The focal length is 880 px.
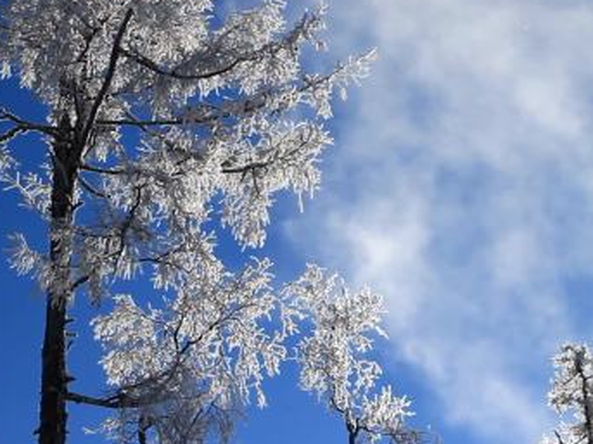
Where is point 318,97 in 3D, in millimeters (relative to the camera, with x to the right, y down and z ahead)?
(249, -1377, 9670)

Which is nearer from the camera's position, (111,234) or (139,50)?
(111,234)

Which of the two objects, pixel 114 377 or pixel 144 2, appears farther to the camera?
pixel 114 377

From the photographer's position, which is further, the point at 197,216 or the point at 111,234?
the point at 197,216

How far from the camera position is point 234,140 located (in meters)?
9.46

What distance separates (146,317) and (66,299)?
129 centimetres

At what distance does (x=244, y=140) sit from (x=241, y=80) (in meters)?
0.83

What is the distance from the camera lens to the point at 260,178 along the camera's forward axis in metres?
9.76

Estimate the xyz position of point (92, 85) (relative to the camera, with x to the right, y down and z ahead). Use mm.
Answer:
(-2267, -1527, 9969)

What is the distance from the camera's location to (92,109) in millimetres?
9139

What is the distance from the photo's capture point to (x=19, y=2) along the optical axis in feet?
29.7

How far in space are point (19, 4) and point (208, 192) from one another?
276 cm

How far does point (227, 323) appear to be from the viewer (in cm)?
1007

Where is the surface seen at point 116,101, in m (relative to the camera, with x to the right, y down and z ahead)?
(-2.00, -1.36, 9.98)

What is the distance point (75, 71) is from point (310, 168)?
103 inches

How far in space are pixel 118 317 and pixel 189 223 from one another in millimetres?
1631

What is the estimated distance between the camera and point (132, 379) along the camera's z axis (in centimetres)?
1056

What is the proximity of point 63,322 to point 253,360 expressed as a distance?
2.12 metres

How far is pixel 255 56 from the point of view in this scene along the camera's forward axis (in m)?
9.62

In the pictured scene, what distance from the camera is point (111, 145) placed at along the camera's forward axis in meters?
10.5

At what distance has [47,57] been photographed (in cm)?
872
